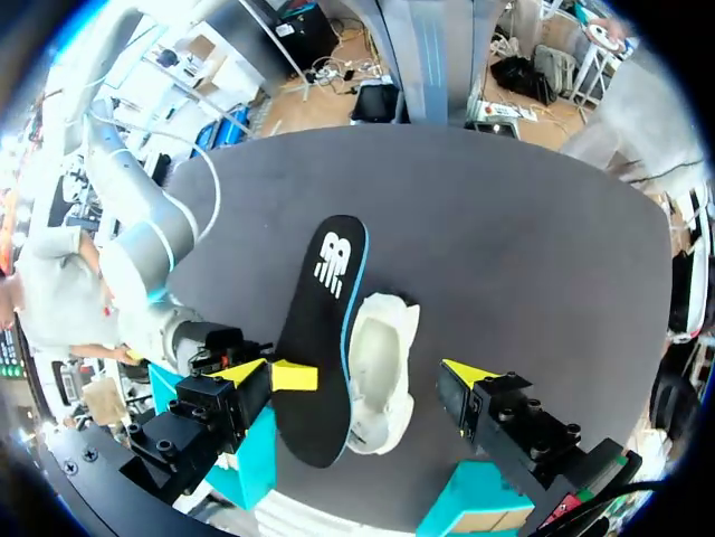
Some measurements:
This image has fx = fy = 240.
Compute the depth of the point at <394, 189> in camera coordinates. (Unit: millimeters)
400
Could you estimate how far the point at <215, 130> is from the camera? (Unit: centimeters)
151.4
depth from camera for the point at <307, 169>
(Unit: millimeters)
458
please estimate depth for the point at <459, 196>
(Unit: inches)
14.4
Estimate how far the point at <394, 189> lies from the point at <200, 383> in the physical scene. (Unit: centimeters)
40.5
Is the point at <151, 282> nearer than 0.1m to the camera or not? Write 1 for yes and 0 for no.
0
